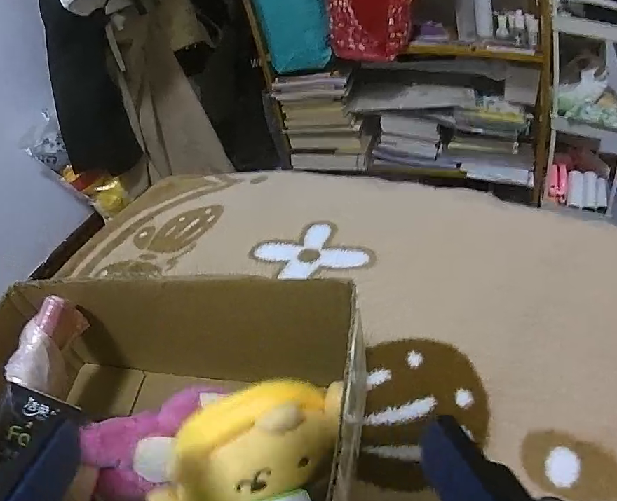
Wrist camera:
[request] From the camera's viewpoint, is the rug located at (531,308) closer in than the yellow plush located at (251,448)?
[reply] No.
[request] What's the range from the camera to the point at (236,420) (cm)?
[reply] 18.8 cm or so.
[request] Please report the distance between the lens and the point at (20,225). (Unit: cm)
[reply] Somewhere near 104.8 cm.
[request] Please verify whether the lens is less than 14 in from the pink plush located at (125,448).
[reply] Yes.
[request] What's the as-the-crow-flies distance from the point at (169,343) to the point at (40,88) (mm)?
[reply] ~1121 mm
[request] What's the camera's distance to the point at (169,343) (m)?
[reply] Around 0.274 m.
